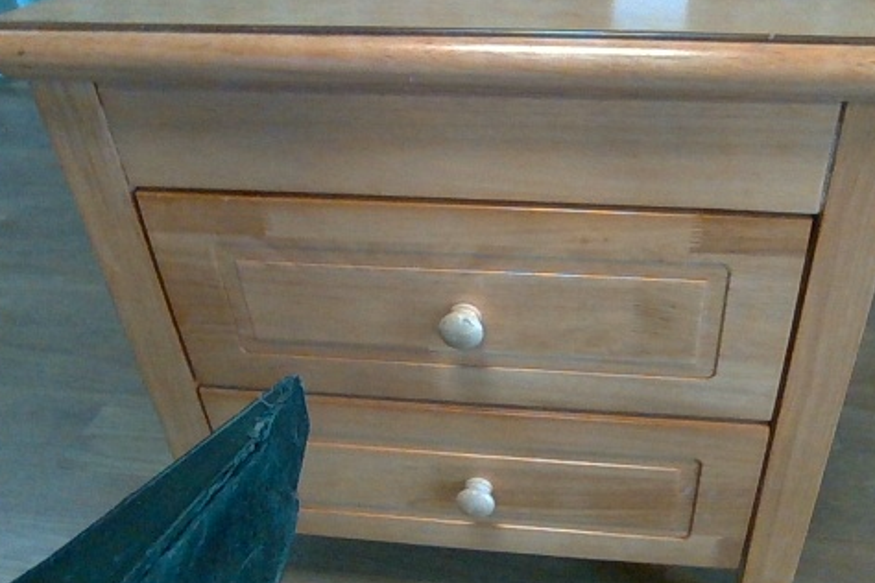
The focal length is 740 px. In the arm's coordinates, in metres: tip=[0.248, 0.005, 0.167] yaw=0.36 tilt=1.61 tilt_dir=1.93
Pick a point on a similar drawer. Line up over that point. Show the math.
Similar drawer: pixel (499, 471)
Going straight down, the gripper lands: below the image
Gap right in the image ≈ -0.042 m
Gap up in the image ≈ 0.288 m
Image right, in the arm's axes = (cos(yaw), sin(yaw)) = (cos(0.36), sin(0.36)) = (0.936, 0.352)
Image up, in the arm's axes = (-sin(yaw), cos(yaw)) = (-0.352, 0.936)
Move = gap right * image right + gap up * image up = -0.042 * (0.936, 0.352) + 0.288 * (-0.352, 0.936) = (-0.141, 0.255) m
New position = tip + move = (0.248, 0.005) + (-0.141, 0.255) = (0.107, 0.260) m
Length of the move = sqrt((-0.141)^2 + 0.255^2) = 0.291 m
Lined up to begin with (within 0.02 m)? 0.291 >= 0.02, so no
